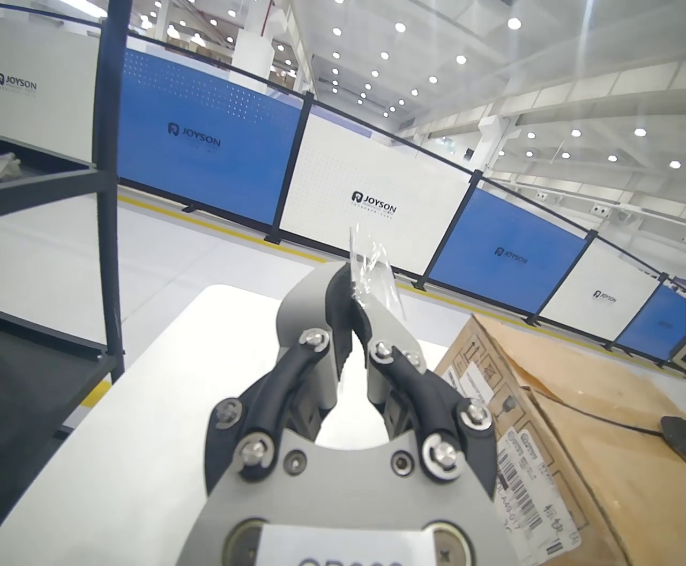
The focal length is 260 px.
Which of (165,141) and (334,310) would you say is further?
(165,141)

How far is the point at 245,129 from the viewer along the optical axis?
1.89 m

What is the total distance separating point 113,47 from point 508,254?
2.84 m

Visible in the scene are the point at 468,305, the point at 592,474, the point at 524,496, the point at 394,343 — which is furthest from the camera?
the point at 468,305

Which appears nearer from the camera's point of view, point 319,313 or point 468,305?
point 319,313

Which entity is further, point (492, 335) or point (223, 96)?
point (223, 96)

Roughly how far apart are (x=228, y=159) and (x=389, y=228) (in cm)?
145.6

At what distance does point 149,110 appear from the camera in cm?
178.4

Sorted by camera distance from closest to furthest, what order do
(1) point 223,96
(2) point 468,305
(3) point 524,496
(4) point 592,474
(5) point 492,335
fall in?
(4) point 592,474 < (3) point 524,496 < (5) point 492,335 < (1) point 223,96 < (2) point 468,305

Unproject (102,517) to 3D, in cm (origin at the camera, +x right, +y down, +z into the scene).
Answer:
(-17.7, 16.8, 16.1)

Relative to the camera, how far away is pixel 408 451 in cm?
6.1

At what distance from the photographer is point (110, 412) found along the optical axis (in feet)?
0.73

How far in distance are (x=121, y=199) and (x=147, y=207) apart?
0.627ft

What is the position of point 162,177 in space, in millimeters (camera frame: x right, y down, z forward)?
(-1528, -859, 2009)

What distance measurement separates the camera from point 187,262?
1.54 m

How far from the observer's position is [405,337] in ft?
0.32

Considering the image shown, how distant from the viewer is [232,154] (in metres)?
1.96

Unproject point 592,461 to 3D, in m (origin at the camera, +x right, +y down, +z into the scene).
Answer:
(0.167, 0.124, 0.159)

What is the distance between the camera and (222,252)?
1796 mm

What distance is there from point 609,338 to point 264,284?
4.00m

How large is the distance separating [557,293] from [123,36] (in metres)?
3.45

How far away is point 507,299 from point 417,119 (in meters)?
5.26

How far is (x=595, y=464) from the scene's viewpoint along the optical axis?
0.16m
